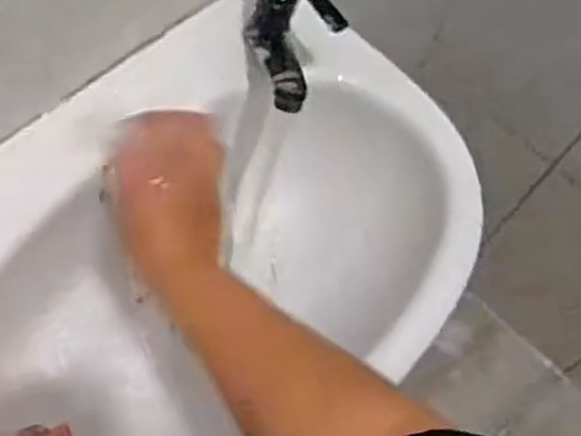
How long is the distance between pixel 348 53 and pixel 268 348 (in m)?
0.263

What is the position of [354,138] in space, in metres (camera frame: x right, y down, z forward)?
(0.047, -0.060, 0.612)

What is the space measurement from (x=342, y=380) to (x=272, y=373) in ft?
0.126

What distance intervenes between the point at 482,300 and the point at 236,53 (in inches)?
36.68

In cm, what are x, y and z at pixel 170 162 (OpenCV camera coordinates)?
(-7.7, -3.6, 50.0)

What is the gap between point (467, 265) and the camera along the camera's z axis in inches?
21.91

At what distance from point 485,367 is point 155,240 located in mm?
1036

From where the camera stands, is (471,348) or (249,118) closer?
(249,118)

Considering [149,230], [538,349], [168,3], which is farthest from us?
[538,349]

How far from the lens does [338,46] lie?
0.604 metres

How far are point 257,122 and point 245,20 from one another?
7.8cm

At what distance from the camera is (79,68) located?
21.04 inches

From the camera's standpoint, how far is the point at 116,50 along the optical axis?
1.825 ft

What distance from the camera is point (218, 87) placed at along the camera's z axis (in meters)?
0.587

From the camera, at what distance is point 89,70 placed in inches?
21.42

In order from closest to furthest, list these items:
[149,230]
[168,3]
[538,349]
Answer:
[149,230]
[168,3]
[538,349]

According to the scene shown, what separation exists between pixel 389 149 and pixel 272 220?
0.109m

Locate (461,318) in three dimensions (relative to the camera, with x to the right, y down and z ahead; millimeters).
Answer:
(296, 178, 1432)

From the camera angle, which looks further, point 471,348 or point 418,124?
point 471,348

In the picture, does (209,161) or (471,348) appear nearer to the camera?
(209,161)

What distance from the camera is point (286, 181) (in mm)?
635

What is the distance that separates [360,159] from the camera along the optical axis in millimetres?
613

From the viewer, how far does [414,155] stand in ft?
1.951
